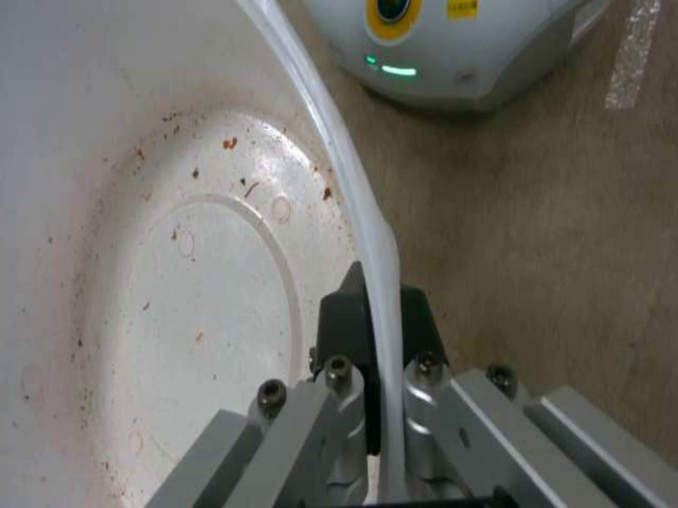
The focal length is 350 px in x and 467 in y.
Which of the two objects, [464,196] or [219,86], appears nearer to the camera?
[219,86]

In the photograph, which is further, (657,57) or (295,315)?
(657,57)

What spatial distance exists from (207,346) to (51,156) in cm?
10.7

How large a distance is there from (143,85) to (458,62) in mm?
459

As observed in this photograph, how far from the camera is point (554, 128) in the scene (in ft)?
2.096

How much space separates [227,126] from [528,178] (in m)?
0.644

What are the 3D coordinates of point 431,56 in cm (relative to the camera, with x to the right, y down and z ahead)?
(13.7, -22.4, 50.8)

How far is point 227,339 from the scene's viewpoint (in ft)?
0.601

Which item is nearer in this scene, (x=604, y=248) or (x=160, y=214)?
(x=160, y=214)

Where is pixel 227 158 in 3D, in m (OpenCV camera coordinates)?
(-0.060, -0.040, 0.184)

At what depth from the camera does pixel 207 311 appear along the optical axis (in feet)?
0.612

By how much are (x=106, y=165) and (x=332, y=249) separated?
131mm

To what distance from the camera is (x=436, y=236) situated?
746 mm

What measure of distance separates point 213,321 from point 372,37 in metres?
0.445

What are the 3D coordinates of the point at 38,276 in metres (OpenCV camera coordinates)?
(-0.162, 0.007, 0.185)

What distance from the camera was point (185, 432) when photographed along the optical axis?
18.4cm

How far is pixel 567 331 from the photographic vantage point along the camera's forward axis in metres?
0.642

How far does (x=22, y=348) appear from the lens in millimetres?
185

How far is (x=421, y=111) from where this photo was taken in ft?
2.430

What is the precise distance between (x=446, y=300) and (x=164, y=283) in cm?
64.1

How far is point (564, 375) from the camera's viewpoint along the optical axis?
2.111 feet
